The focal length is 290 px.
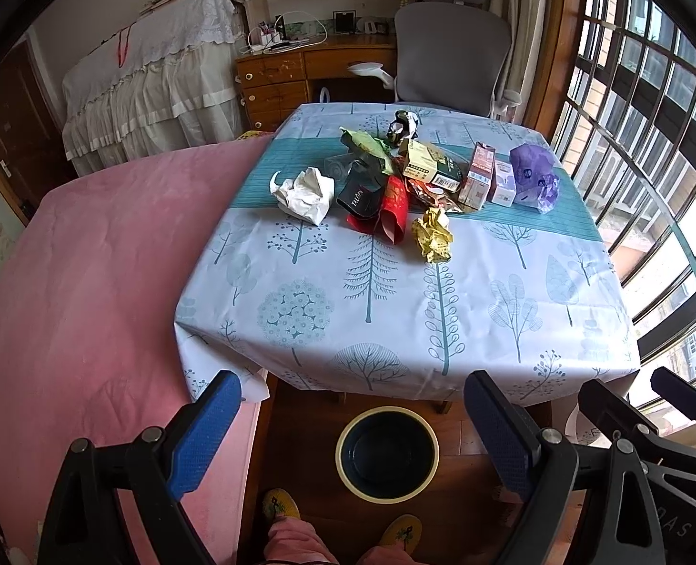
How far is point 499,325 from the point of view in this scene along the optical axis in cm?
30.8

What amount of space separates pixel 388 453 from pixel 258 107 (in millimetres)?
1614

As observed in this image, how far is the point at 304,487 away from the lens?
0.737 meters

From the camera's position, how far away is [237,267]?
1.232 ft

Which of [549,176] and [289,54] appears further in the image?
[289,54]

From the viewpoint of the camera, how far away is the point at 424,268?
35.8 cm

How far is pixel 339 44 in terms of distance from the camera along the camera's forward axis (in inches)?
39.20

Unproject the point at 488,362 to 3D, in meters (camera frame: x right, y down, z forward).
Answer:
(0.153, 0.087, 0.286)

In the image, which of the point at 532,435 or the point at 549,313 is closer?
the point at 532,435

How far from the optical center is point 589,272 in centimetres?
34.0

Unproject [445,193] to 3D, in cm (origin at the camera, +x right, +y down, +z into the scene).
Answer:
(14.8, -13.8, 41.8)

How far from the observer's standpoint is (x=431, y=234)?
1.113 feet

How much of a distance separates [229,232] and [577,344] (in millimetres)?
512

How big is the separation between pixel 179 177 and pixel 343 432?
86.1cm

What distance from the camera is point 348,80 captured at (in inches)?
48.01

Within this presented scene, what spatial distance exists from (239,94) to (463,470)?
76.81 inches

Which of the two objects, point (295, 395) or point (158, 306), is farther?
point (295, 395)
